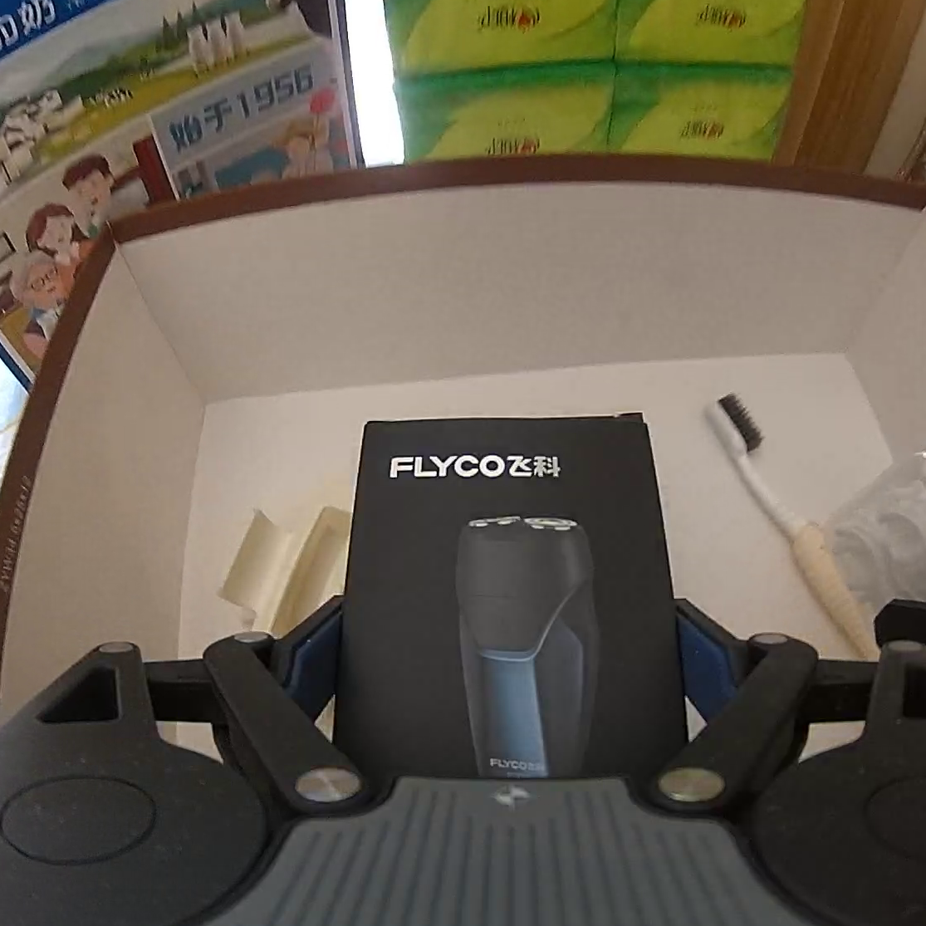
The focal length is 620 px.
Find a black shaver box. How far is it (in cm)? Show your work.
Pixel: (510, 593)
Endpoints: (344, 600), (672, 596)
Apparent size = sqrt((672 - 344)^2 + (600 - 596)^2) = 328 px
Real size ≈ 7.5 cm
Depth = focal length * real size / apparent size = 620 * 7.5 / 328 = 14.2 cm
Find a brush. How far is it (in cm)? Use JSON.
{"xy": [772, 510], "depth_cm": 25.5}
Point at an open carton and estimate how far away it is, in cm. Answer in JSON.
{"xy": [489, 294], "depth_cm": 24.5}
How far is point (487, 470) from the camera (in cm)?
15.3
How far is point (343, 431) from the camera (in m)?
0.27
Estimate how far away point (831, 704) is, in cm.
8.4
